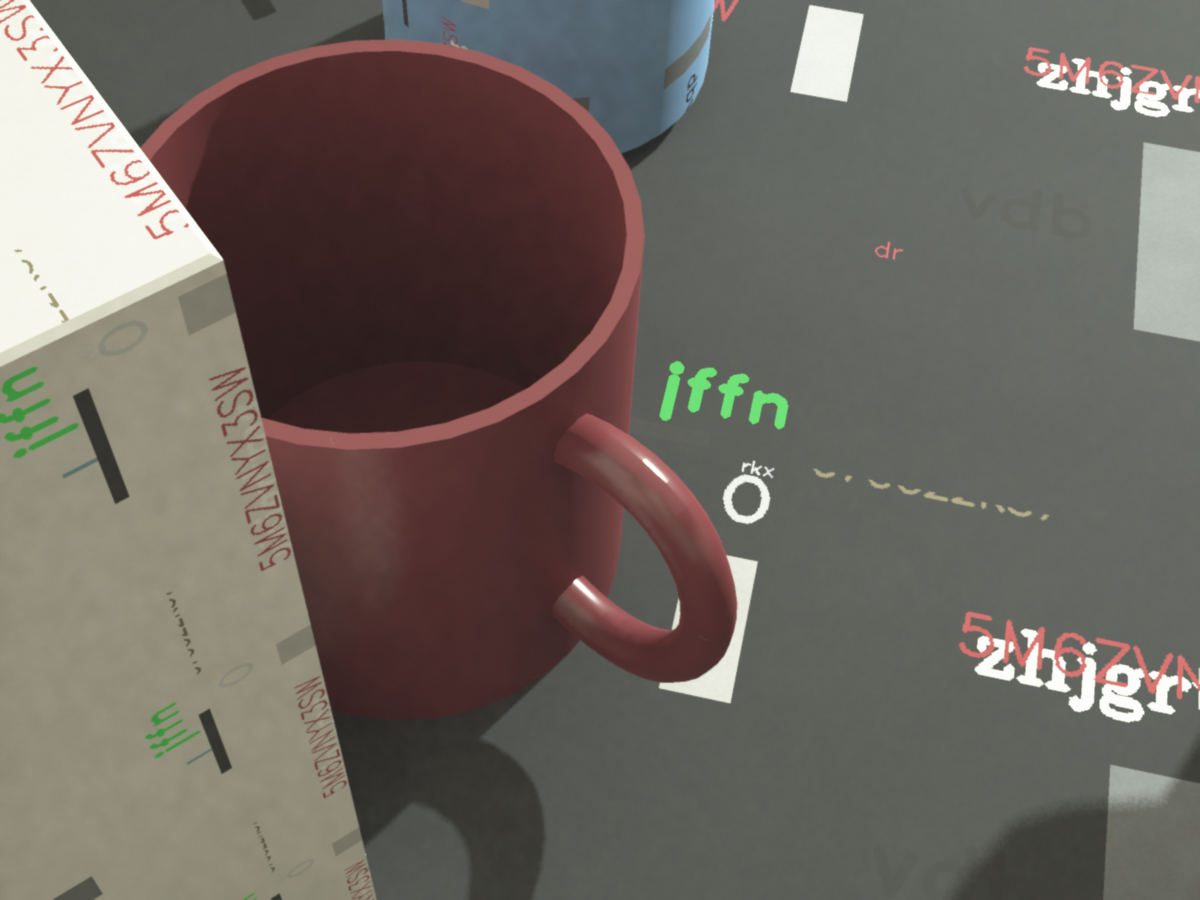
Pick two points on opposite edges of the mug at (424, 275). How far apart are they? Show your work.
Physical size ≈ 13.0 cm
Endpoints: (345, 42), (556, 663)
Apparent size = √((556 - 345)² + (663 - 42)²) = 656 px
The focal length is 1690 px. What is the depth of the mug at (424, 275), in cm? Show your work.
Distance = focal length × physical size / apparent size = 1690 × 13.0 / 656 = 33.5 cm
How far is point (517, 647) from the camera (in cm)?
33.2
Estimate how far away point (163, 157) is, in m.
0.297
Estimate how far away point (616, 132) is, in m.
0.417
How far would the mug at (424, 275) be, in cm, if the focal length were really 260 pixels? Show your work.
Distance = focal length × physical size / apparent size = 260 × 13.0 / 656 = 5.2 cm
